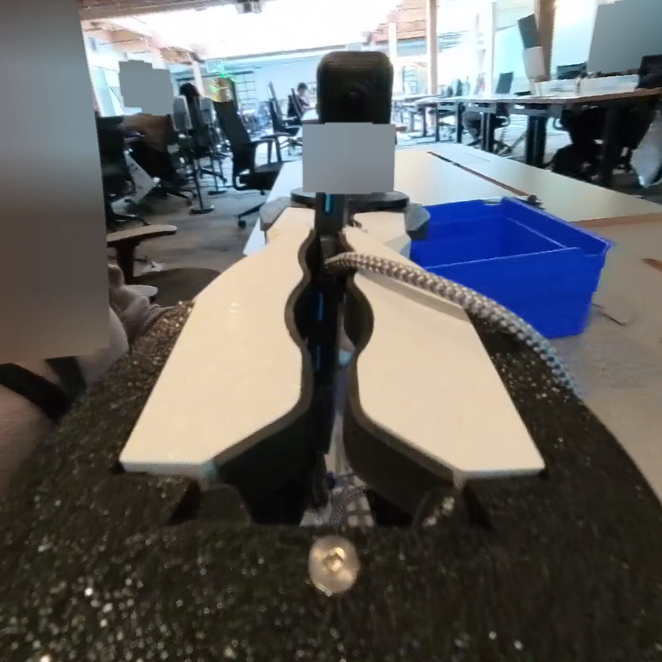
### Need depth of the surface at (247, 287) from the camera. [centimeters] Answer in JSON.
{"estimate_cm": 10}

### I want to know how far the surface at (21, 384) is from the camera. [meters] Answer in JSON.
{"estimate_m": 0.25}

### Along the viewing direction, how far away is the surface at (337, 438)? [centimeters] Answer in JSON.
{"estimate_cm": 36}

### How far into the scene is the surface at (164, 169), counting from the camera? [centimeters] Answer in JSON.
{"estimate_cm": 423}

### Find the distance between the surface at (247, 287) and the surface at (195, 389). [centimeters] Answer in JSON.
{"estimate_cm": 3}

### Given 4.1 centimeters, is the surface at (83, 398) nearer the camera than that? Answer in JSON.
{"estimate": false}

